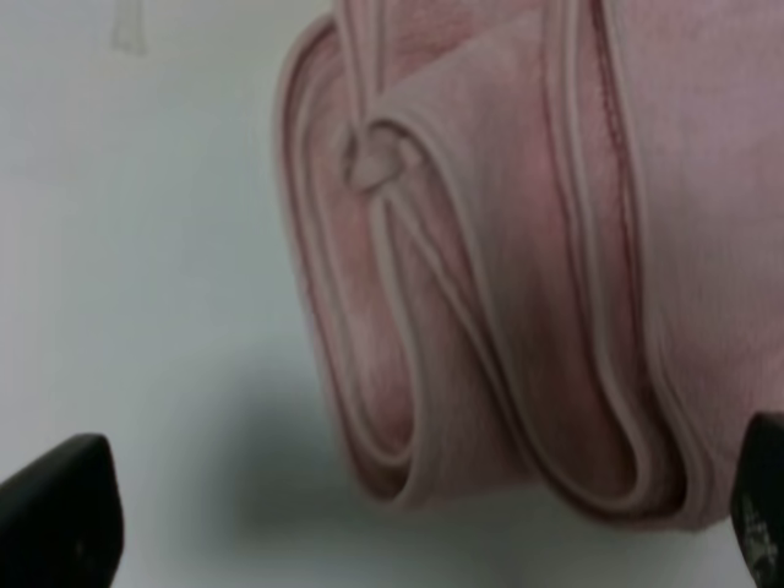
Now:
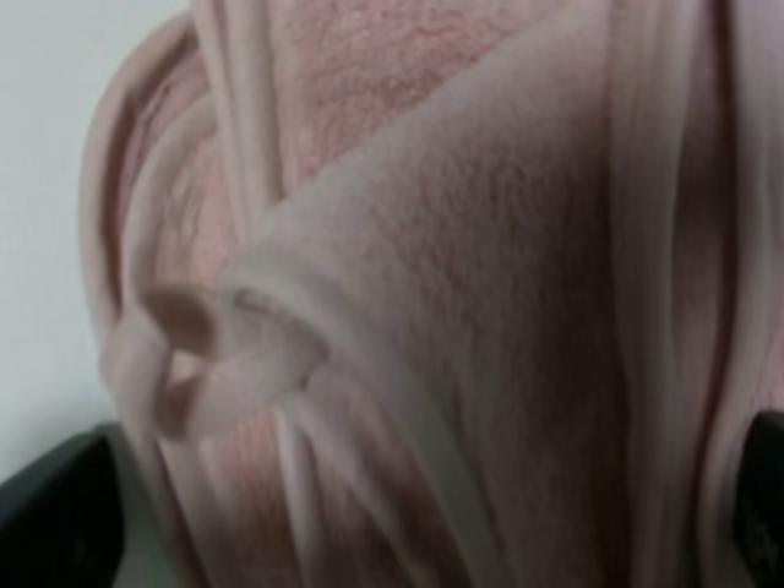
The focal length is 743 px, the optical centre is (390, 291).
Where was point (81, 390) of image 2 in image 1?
[248, 198]
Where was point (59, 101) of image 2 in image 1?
[243, 46]
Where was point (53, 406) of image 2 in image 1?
[233, 205]
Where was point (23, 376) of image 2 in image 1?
[219, 188]
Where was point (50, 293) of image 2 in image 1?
[235, 144]
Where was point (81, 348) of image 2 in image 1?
[249, 175]
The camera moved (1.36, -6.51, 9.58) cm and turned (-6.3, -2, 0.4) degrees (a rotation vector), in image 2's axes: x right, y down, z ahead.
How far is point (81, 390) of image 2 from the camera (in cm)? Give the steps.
In image 1: (248, 198)
Lens distortion: small
With the camera's turn undone = (248, 198) rotated by (6.3, 2, -0.4) degrees = (271, 115)
Disparity in y = 115 − 390 = -275 px
Pixels from centre = 115 − 291 = -176 px
Depth = (focal length × move down − pixels from centre × move ahead) ÷ disparity = (743 × (-6.51) − (-176) × 9.58) ÷ (-275) = (-4836.93 − (-1686.08)) ÷ (-275) = -3150.85 ÷ (-275) = 11.5 cm
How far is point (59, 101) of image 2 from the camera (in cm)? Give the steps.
In image 1: (243, 46)
Lens distortion: small
With the camera's turn undone = (243, 46) rotated by (6.3, 2, -0.4) degrees = (262, -45)
Disparity in x = 262 − 59 = 203 px
Pixels from centre = 262 − 390 = -128 px
Depth = (focal length × move right − pixels from centre × move ahead) ÷ disparity = (743 × 1.36 − (-128) × 9.58) ÷ 203 = (1010.48 − (-1226.24)) ÷ 203 = 2236.72 ÷ 203 = 11.0 cm
